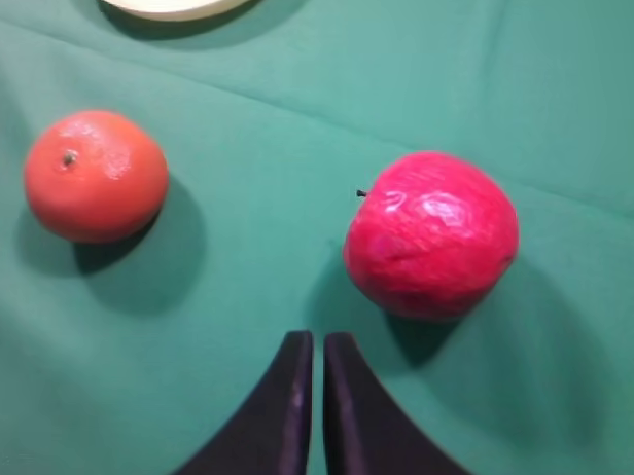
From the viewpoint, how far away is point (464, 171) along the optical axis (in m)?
0.219

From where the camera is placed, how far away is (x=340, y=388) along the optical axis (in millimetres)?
92

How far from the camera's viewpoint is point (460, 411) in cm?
25.5

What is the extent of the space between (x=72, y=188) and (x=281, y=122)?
126mm

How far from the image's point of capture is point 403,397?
0.261 meters

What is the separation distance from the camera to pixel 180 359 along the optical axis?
0.282 m

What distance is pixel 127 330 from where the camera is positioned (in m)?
0.291

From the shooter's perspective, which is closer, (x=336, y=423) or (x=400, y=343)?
(x=336, y=423)

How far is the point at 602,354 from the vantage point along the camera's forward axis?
0.834 feet

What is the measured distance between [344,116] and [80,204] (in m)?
0.158

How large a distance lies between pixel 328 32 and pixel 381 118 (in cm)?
7.3

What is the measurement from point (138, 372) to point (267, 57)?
0.689 feet

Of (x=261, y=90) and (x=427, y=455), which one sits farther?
(x=261, y=90)

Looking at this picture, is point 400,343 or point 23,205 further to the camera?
point 23,205

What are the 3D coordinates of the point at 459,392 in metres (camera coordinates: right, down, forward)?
(0.072, 0.078, 0.258)

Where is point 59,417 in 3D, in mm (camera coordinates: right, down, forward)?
(-142, 100, 282)

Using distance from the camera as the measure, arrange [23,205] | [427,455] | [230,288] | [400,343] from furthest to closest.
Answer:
1. [23,205]
2. [230,288]
3. [400,343]
4. [427,455]

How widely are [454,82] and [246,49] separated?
0.446 feet

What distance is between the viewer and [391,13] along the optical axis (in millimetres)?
327

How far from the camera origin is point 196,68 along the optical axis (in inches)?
13.18

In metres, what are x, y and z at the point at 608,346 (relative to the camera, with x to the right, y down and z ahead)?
(0.144, 0.054, 0.255)

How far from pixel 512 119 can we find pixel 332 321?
15.6 centimetres

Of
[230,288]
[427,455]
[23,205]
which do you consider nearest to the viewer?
[427,455]
